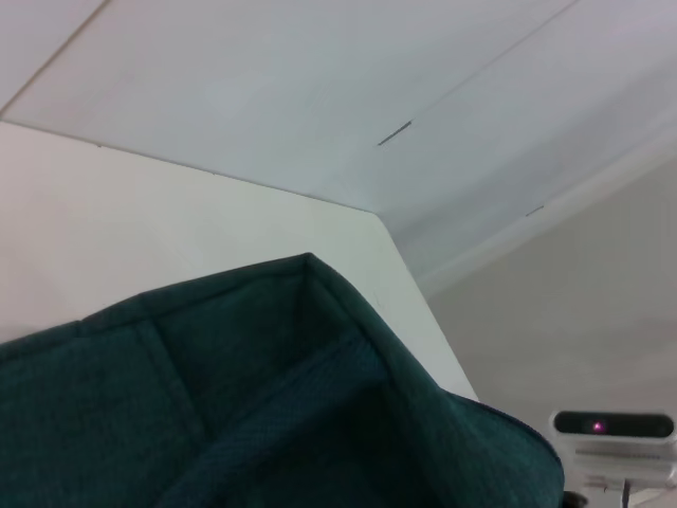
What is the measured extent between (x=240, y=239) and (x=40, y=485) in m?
0.303

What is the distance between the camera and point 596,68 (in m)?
0.734

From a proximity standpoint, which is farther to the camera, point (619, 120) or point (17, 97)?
point (619, 120)

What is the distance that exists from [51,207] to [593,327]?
1.282 m

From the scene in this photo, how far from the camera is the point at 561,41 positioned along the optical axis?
63.6 centimetres

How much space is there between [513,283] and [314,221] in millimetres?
910

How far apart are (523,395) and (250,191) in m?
1.076

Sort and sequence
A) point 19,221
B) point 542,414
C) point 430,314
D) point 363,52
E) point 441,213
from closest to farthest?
1. point 19,221
2. point 363,52
3. point 430,314
4. point 441,213
5. point 542,414

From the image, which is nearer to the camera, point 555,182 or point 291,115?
point 291,115

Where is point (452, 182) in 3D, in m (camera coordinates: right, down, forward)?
(0.167, -0.103, 0.899)

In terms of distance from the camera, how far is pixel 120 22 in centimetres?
37.5

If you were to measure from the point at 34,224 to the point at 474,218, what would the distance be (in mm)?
843

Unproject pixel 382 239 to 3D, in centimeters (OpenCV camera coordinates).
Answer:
(6.7, -2.3, 86.4)

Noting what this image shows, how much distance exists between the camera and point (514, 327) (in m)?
1.503

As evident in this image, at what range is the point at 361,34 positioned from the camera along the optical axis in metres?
0.483

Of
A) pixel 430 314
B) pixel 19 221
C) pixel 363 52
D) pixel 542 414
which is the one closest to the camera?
pixel 19 221

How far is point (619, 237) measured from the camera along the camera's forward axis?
4.635 feet

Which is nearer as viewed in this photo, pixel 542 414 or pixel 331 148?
pixel 331 148

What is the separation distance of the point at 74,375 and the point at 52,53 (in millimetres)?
185

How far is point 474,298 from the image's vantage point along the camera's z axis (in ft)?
5.064

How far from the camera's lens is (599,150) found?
1.056 meters

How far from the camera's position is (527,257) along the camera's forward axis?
1.494 m

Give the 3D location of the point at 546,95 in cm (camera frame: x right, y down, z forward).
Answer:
(24.6, -18.6, 74.8)
